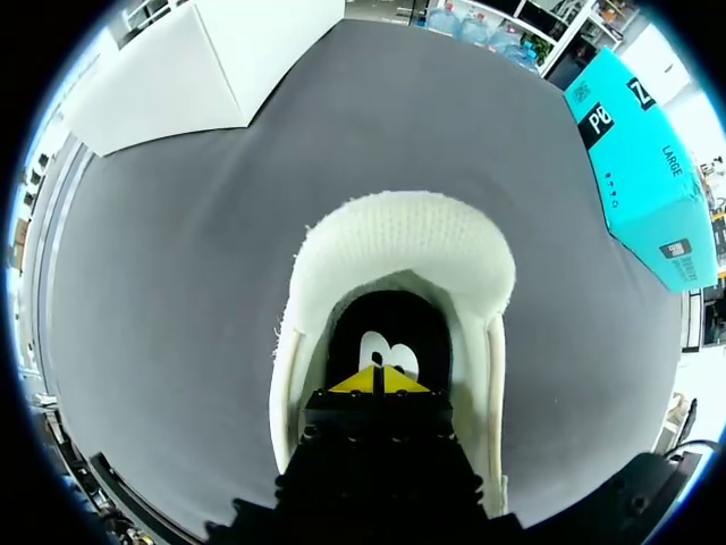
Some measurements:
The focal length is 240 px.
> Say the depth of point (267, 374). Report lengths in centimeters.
13.1 centimeters
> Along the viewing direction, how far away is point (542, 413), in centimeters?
14.4 centimeters
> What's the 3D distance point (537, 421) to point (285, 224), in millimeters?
251 millimeters
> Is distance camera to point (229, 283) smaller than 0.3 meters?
Yes
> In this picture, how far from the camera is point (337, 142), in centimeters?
15.9 centimeters
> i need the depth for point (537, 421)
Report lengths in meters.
0.143 meters
